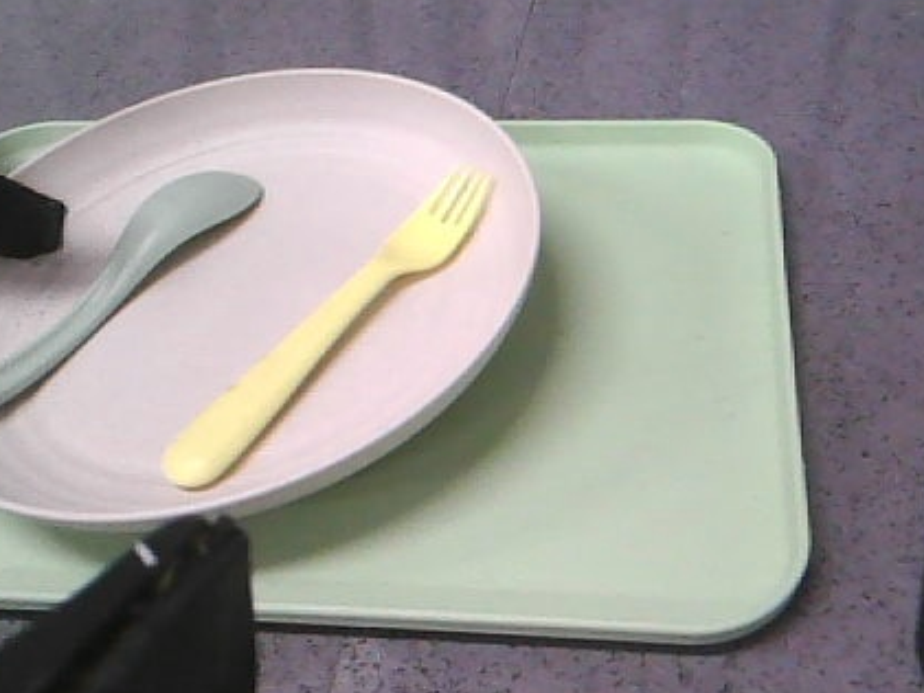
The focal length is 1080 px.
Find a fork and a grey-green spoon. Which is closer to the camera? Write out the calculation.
Fork: pixel (209, 446), depth: about 36.5 cm
Grey-green spoon: pixel (192, 205), depth: about 45.6 cm
Depths: 36.5 < 45.6
Answer: fork
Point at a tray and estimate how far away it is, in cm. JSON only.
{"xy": [604, 492], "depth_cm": 34.2}
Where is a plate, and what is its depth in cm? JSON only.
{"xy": [347, 150], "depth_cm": 47.6}
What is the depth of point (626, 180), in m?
0.477
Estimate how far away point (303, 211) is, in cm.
46.6
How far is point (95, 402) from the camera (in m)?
0.388
